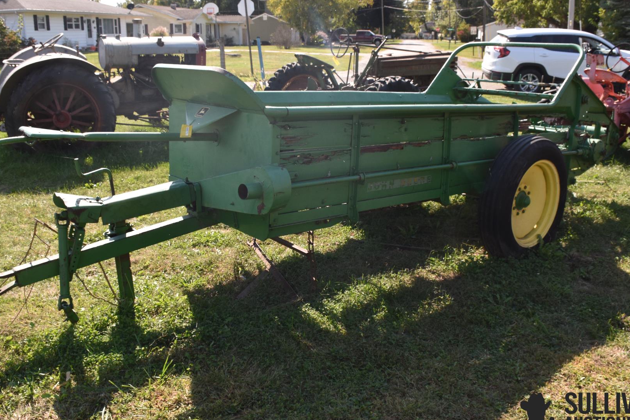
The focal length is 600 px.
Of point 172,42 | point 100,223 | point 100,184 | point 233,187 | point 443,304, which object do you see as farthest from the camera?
point 172,42

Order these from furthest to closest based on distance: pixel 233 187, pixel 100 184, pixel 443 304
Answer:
1. pixel 100 184
2. pixel 443 304
3. pixel 233 187

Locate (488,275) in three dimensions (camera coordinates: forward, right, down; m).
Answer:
(4.42, 1.27, 0.48)

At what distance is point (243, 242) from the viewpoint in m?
5.07

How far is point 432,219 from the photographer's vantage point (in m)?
5.68

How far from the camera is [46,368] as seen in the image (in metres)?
3.20

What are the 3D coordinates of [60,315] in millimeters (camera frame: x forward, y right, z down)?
(3766, -1626, 675)

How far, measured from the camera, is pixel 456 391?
3.06 meters

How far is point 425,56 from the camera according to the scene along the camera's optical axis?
35.9ft

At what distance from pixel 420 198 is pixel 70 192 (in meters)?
3.95

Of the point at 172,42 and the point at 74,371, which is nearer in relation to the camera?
the point at 74,371

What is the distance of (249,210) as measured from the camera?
10.9 ft

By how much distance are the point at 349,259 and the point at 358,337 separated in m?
1.27

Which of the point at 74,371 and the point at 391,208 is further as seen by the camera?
the point at 391,208

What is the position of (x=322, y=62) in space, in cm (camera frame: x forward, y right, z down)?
(835, 10, -208)

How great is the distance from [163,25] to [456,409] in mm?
53783

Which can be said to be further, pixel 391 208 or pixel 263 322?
pixel 391 208

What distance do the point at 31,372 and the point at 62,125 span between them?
16.3 feet

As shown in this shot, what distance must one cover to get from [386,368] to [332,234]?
7.17ft

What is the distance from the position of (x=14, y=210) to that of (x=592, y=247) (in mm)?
5299

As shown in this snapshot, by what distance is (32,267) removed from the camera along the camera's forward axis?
3.11 metres

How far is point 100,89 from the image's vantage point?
7533mm

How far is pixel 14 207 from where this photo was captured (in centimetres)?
584
